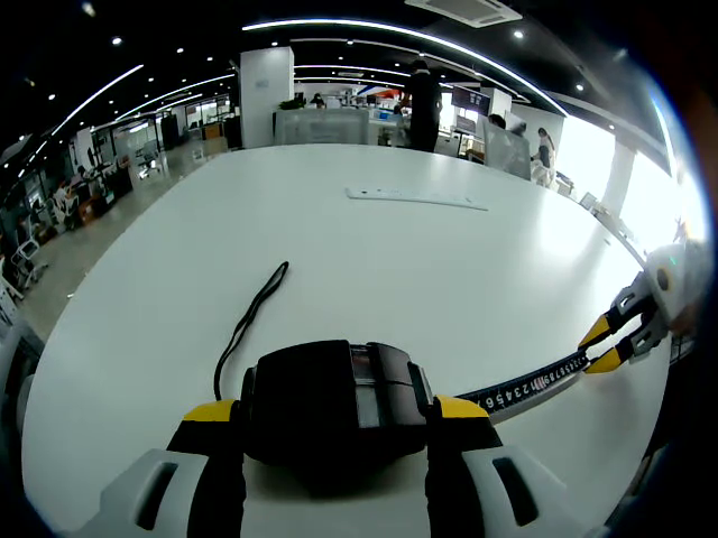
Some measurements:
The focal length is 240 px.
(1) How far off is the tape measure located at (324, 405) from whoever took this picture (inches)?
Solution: 2.6 inches
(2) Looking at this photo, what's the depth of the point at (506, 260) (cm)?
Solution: 28.4 centimeters
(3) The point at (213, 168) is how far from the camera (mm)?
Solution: 551 millimeters
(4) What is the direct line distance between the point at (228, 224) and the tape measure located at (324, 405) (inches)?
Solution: 12.3 inches
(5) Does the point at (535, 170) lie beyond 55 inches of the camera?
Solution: Yes
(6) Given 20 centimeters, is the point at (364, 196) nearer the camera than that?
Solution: No
